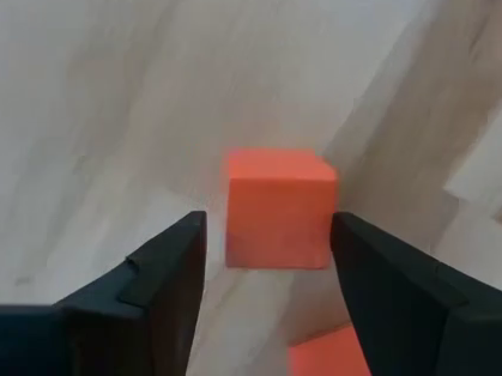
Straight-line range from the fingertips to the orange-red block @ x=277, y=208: 0.9 centimetres.
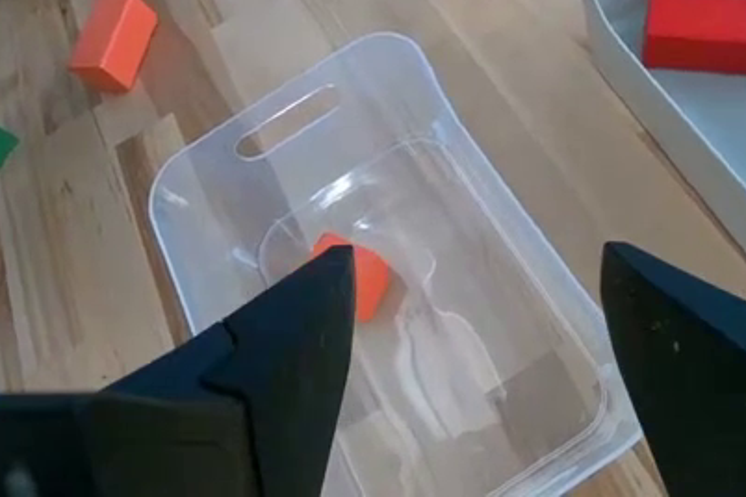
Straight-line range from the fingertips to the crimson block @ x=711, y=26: 23.8 centimetres.
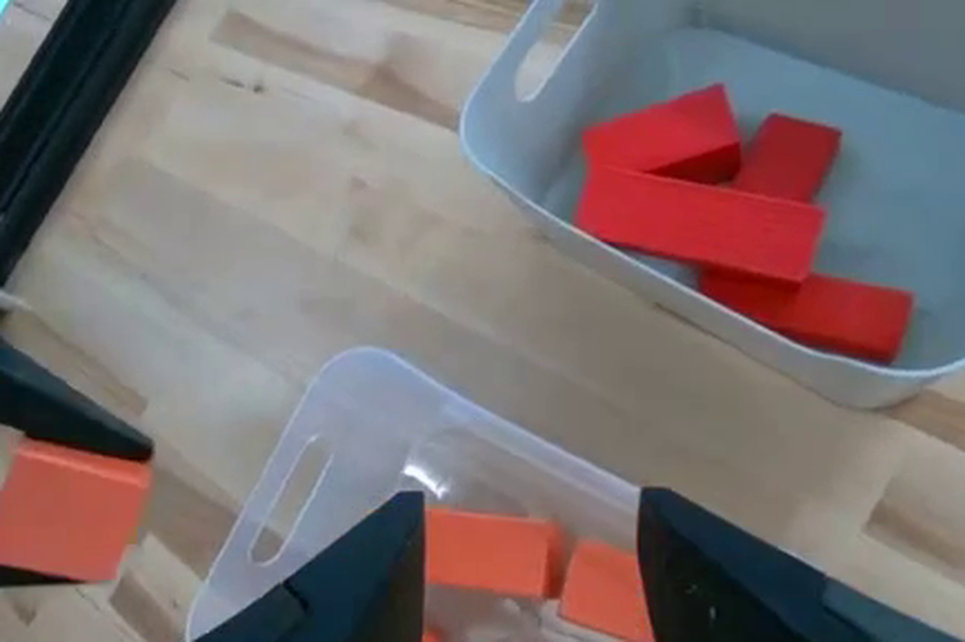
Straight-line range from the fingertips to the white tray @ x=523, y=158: 24.5 centimetres.
